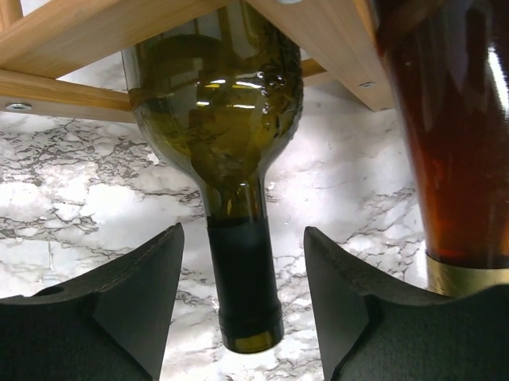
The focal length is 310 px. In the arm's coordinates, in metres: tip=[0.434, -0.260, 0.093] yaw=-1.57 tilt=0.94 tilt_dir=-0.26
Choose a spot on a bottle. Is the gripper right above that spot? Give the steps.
Bottle: at (215, 83)
Where the gripper would land: (243, 233)
Error right in the picture ~ -0.021 m
Error up in the picture ~ 0.058 m
Picture right, in the arm's axes = (cos(yaw), sin(yaw)) = (cos(-1.57), sin(-1.57)) = (0.001, -1.000)
Picture up, in the arm's axes = (-sin(yaw), cos(yaw)) = (1.000, 0.001)
Move = error right * picture right + error up * picture up = -0.021 * (0.001, -1.000) + 0.058 * (1.000, 0.001) = (0.058, 0.021) m
Target = tip + move = (0.434, -0.260) + (0.058, 0.021) = (0.492, -0.239) m
Length of the move = sqrt(0.058**2 + 0.021**2) = 0.062 m
Lined up (within 0.02 m)? 0.062 >= 0.02, so no
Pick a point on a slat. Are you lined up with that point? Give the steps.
Slat: at (328, 28)
Where the gripper would land: (243, 233)
Error right in the picture ~ 0.007 m
Error up in the picture ~ 0.068 m
Picture right, in the arm's axes = (cos(yaw), sin(yaw)) = (cos(-1.57), sin(-1.57)) = (0.001, -1.000)
Picture up, in the arm's axes = (-sin(yaw), cos(yaw)) = (1.000, 0.001)
Move = error right * picture right + error up * picture up = 0.007 * (0.001, -1.000) + 0.068 * (1.000, 0.001) = (0.068, -0.007) m
Target = tip + move = (0.434, -0.260) + (0.068, -0.007) = (0.502, -0.267) m
Length of the move = sqrt(0.068**2 + (-0.007)**2) = 0.068 m
Lined up (within 0.02 m)? 0.068 >= 0.02, so no
